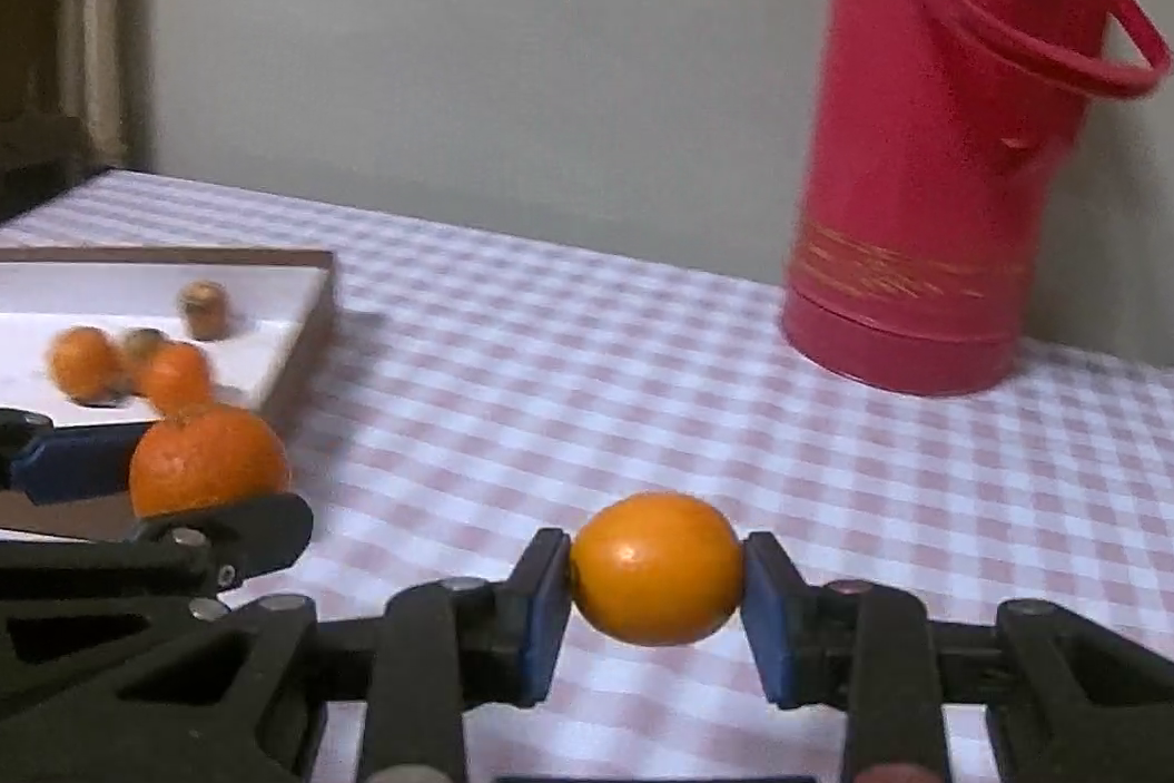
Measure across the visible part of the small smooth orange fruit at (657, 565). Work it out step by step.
Physical span ~ 2.6 cm
Endpoints: (657, 492), (657, 645)
Apparent span = 645 - 492 = 153 px
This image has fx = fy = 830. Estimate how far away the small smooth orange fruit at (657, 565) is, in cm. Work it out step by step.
Depth = focal length * physical span / apparent span = 830 * 2.6 / 153 = 14.1 cm
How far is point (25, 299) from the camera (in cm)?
42.1
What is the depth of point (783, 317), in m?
0.517
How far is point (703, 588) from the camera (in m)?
0.130
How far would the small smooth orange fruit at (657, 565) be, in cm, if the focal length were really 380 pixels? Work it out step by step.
Depth = focal length * physical span / apparent span = 380 * 2.6 / 153 = 6.5 cm
